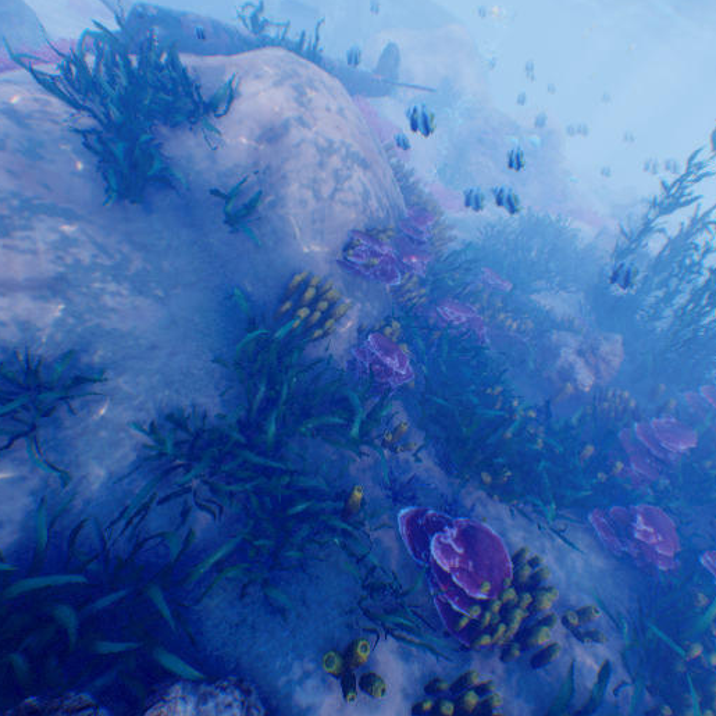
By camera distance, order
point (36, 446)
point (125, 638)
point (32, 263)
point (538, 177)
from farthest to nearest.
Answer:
point (538, 177), point (32, 263), point (36, 446), point (125, 638)

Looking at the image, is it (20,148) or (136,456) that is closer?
(136,456)

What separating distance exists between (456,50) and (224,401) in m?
28.9

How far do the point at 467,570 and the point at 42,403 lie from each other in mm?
5439

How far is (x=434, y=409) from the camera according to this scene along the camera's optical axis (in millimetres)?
7748

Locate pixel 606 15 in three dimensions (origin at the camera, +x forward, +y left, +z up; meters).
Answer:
(43.31, -25.39, 34.81)

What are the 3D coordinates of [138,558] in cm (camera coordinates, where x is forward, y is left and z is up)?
(494, 233, -214)

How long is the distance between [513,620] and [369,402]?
3.89 meters

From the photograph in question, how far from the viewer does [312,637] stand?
4.91 m

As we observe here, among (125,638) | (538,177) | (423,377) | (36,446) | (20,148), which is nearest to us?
(125,638)

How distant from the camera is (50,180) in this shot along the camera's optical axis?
21.6ft

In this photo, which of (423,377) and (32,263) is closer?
(32,263)

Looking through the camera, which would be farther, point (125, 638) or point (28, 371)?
point (28, 371)

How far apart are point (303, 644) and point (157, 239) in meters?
6.09

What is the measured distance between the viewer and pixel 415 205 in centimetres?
1169

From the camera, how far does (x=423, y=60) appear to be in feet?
82.5

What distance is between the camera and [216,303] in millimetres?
7216

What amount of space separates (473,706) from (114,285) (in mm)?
6822

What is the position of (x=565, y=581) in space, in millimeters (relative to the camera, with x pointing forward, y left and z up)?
(6504, -3091, -3316)

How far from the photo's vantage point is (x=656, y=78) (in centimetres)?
6966

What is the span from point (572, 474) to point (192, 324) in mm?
6844

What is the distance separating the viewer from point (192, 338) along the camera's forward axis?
672 cm

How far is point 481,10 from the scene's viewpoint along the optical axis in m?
17.1
